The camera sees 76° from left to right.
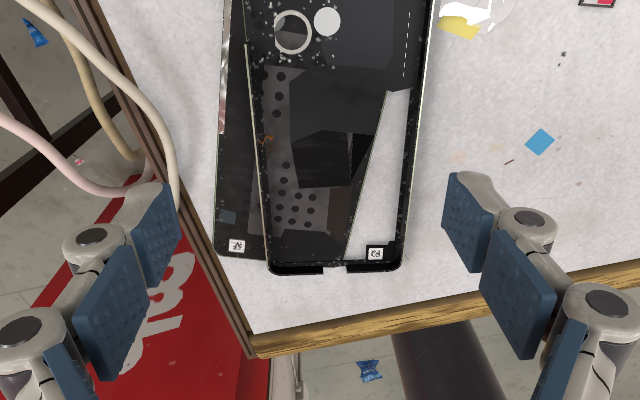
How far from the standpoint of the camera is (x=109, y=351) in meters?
0.10

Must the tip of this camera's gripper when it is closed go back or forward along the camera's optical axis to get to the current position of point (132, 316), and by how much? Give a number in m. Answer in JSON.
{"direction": "back", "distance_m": 0.032}

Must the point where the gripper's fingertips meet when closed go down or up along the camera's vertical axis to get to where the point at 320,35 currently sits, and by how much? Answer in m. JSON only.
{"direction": "up", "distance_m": 0.074}

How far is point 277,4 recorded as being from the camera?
165mm

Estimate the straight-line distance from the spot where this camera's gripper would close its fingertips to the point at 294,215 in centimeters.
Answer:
8.0

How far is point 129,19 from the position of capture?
0.17m

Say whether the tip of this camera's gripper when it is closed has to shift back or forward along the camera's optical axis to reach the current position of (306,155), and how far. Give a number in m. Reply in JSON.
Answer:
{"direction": "forward", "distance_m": 0.060}

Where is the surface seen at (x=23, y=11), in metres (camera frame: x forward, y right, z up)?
(0.804, -0.583, 0.370)

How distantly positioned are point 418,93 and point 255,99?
73 mm

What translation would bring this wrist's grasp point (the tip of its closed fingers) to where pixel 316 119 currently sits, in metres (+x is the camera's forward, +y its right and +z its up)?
(0.051, 0.001, 0.042)

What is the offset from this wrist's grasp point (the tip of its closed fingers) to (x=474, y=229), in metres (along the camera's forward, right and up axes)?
(-0.018, 0.049, -0.004)

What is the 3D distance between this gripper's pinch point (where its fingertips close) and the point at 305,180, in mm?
69

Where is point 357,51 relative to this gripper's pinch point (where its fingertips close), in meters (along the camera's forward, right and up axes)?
(0.036, 0.019, 0.068)

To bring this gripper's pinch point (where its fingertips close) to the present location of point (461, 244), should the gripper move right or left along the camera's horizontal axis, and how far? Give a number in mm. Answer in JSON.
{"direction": "right", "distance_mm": 49}

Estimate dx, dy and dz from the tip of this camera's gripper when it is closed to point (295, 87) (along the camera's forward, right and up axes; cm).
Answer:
(4.3, -0.8, 5.5)

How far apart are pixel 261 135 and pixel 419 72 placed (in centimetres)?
7.7

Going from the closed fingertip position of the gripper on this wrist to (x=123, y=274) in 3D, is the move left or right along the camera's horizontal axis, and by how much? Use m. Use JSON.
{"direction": "left", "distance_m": 0.047}

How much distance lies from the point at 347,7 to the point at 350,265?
5.33 inches

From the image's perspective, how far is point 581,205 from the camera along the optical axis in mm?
225

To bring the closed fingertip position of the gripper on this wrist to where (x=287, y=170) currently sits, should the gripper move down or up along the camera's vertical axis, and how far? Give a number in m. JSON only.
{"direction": "up", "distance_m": 0.019}
